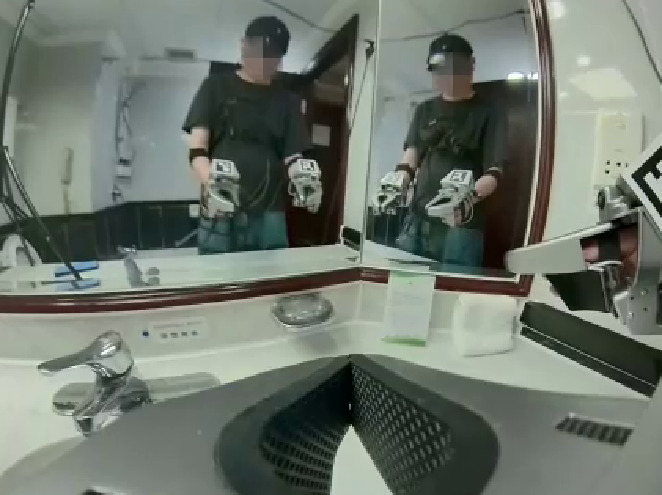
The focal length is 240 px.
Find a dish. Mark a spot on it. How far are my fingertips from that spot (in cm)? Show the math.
Where the fingertips would meet: pixel (360, 345), depth: about 11.0 cm
Dish: pixel (304, 308), depth: about 41.5 cm
Forward = object depth - fingertip depth = 41.5 - 11.0 = 30.5 cm
Right of the fingertips: about -8.0 cm
Down from the fingertips: about 7.7 cm
Total distance = sqrt(forward^2 + right^2 + down^2) = sqrt(30.5^2 + (-8.0)^2 + 7.7^2) = 32.5 cm
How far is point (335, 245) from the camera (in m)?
1.15
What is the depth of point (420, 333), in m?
0.44
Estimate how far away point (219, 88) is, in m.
0.76
